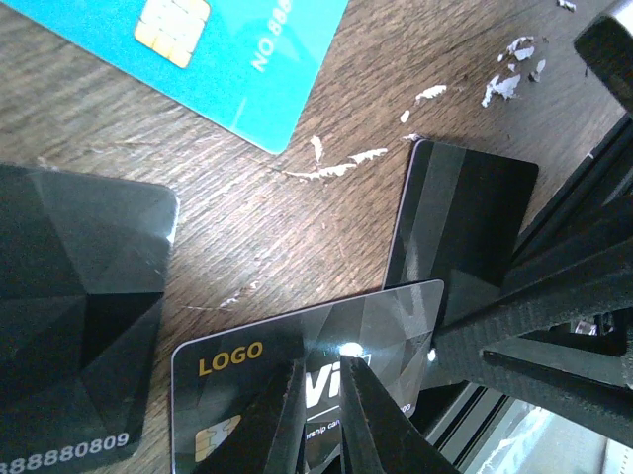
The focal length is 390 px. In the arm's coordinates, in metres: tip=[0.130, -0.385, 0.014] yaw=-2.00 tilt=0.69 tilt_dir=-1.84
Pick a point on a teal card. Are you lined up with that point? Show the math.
Teal card: pixel (238, 61)
Going straight down, the gripper lands at: (306, 368)
Error right in the picture ≈ -0.014 m
Error up in the picture ≈ 0.072 m
Picture right, in the arm's axes = (cos(yaw), sin(yaw)) = (cos(-2.00), sin(-2.00)) = (-0.416, -0.909)
Picture up, in the arm's axes = (-sin(yaw), cos(yaw)) = (0.909, -0.416)
Move = error right · picture right + error up · picture up = -0.014 · (-0.416, -0.909) + 0.072 · (0.909, -0.416) = (0.071, -0.017) m
Goal = tip + move = (0.130, -0.385) + (0.071, -0.017) = (0.201, -0.402) m
Length of the move = √(0.071² + (-0.017)²) = 0.073 m
Lined up (within 0.02 m)? 0.073 ≥ 0.02, so no
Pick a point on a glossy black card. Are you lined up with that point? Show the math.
Glossy black card: pixel (465, 201)
Going straight down, the gripper lands at: (306, 368)
Error right in the picture ≈ 0.065 m
Error up in the picture ≈ 0.034 m
Picture right, in the arm's axes = (cos(yaw), sin(yaw)) = (cos(-2.00), sin(-2.00)) = (-0.416, -0.909)
Picture up, in the arm's axes = (-sin(yaw), cos(yaw)) = (0.909, -0.416)
Move = error right · picture right + error up · picture up = 0.065 · (-0.416, -0.909) + 0.034 · (0.909, -0.416) = (0.004, -0.073) m
Goal = tip + move = (0.130, -0.385) + (0.004, -0.073) = (0.134, -0.458) m
Length of the move = √(0.004² + (-0.073)²) = 0.073 m
Lined up (within 0.02 m)? 0.073 ≥ 0.02, so no
